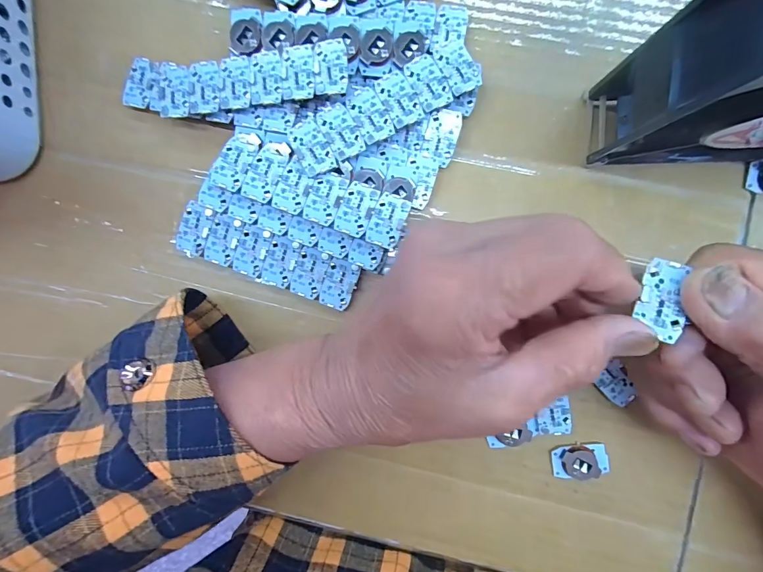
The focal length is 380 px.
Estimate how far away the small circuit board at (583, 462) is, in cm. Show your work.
Edges: (551, 465), (609, 460)
Real size ≈ 3.3 cm
Size in the image = √((609 - 551)² + (465 - 460)²) = 58 px
Depth = focal length × real size / size in the image = 380 × 3.3 / 58 = 21.6 cm
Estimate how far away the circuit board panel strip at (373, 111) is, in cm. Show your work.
Edges: (295, 154), (470, 59)
Real size ≈ 10.8 cm
Size in the image = √((470 - 295)² + (154 - 59)²) = 199 px
Depth = focal length × real size / size in the image = 380 × 10.8 / 199 = 20.6 cm
